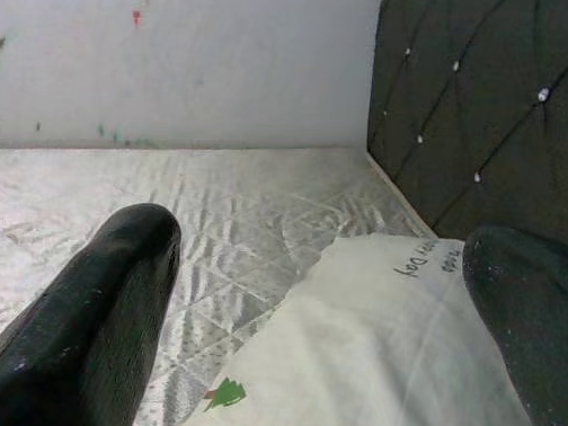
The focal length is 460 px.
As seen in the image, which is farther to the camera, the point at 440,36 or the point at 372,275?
the point at 440,36

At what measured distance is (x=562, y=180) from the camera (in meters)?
0.588

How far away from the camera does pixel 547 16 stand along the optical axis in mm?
619

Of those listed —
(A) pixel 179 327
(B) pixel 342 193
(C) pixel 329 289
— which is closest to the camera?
(C) pixel 329 289

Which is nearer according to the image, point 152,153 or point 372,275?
point 372,275

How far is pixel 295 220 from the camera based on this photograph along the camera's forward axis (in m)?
1.032

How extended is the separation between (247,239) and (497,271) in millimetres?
874

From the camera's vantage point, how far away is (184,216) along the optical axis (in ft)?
3.388

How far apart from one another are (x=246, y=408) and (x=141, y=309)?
367 millimetres

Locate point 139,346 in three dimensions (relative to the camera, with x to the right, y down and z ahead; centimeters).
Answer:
(-2.5, 2.3, 8.1)

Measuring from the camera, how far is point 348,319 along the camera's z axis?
480 millimetres

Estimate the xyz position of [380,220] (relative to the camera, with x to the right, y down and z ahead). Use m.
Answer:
(0.218, 0.017, 1.038)

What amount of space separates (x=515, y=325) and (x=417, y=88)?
1045mm

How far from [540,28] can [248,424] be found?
63.2cm

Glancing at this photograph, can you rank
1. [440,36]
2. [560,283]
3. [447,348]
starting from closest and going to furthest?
[560,283] → [447,348] → [440,36]

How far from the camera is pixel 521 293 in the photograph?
0.262 feet

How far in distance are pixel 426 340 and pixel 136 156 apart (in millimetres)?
1120

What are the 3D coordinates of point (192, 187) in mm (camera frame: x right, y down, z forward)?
(-232, -64, 1176)

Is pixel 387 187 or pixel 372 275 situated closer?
pixel 372 275

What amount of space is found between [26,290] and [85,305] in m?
0.829

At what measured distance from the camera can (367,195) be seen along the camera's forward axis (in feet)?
3.788

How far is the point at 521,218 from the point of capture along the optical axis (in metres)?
0.676

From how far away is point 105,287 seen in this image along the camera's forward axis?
0.069m
